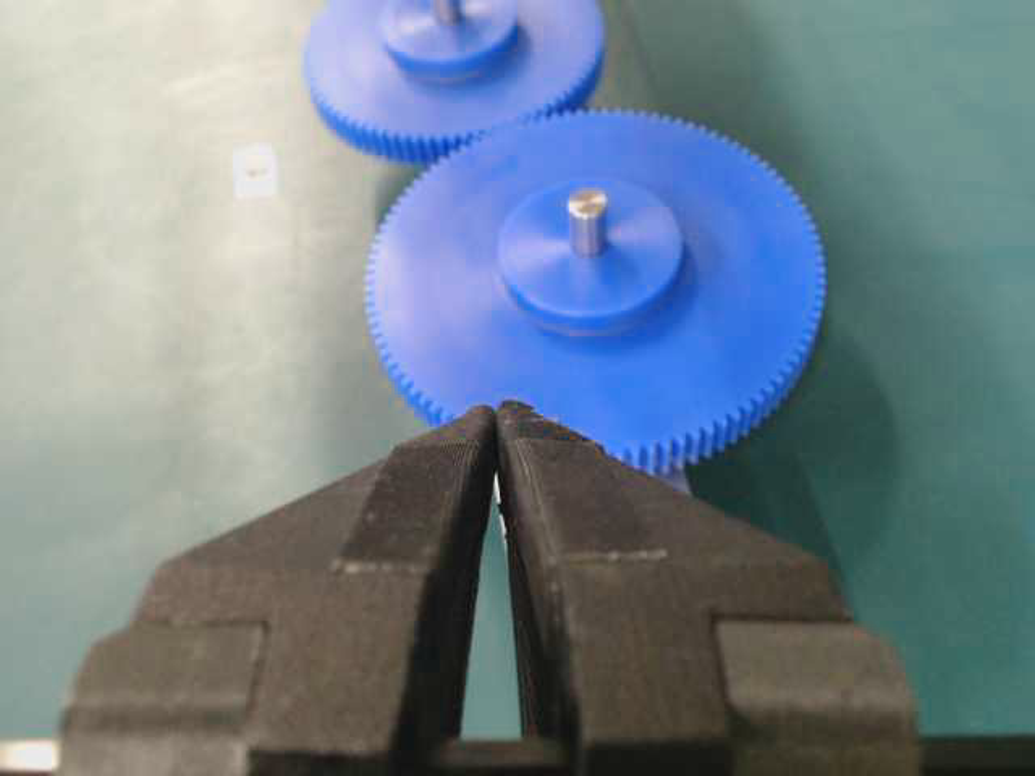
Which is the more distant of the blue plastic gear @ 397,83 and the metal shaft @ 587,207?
the blue plastic gear
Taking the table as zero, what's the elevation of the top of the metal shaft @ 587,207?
82mm
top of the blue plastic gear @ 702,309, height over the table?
63mm
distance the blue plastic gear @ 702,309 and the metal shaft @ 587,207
50mm
